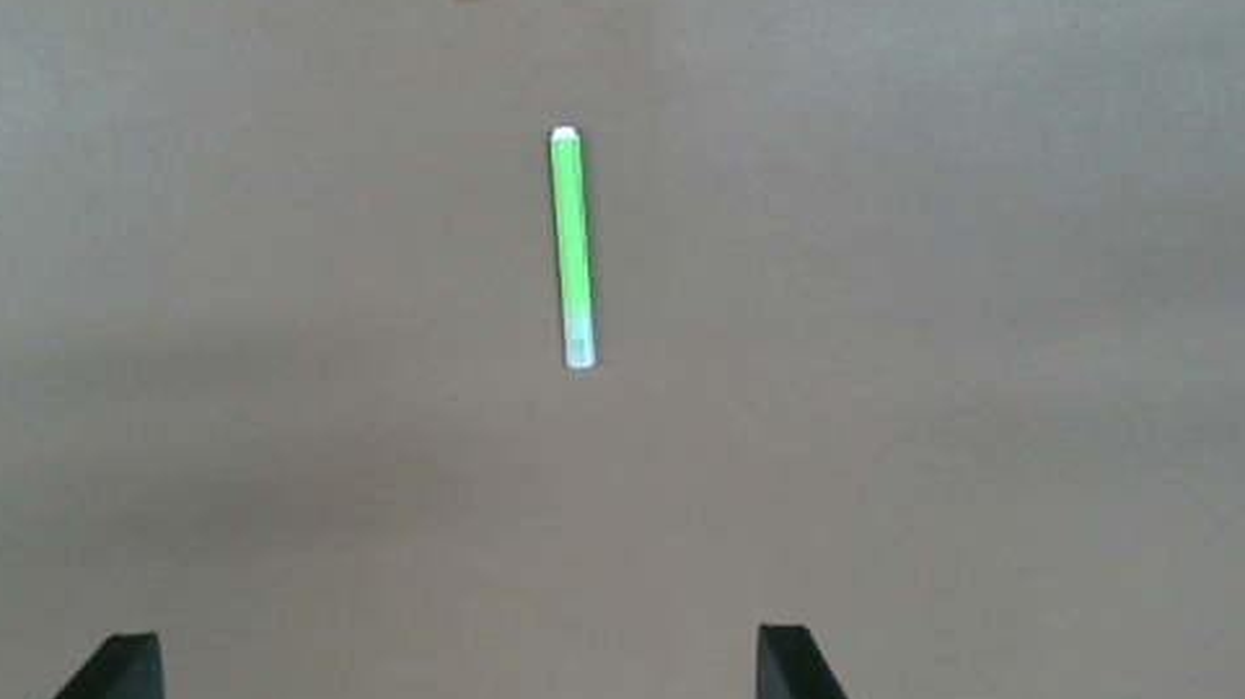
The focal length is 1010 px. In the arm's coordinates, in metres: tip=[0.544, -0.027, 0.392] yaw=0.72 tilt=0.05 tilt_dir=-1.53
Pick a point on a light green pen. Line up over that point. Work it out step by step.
Light green pen: at (562, 141)
Spot straight below the gripper: (535, 285)
Error right in the image: about 0.018 m
Error up in the image: about 0.080 m
Image right, in the arm's axes = (cos(yaw), sin(yaw)) = (cos(0.72), sin(0.72)) = (0.752, 0.659)
Image up, in the arm's axes = (-sin(yaw), cos(yaw)) = (-0.659, 0.752)
Move = error right * image right + error up * image up = 0.018 * (0.752, 0.659) + 0.080 * (-0.659, 0.752) = (-0.039, 0.072) m
Goal = tip + move = (0.544, -0.027) + (-0.039, 0.072) = (0.505, 0.045) m
Distance to move = sqrt((-0.039)^2 + 0.072^2) = 0.082 m
Lined up before the move (within 0.02 m)? 0.082 >= 0.02, so no
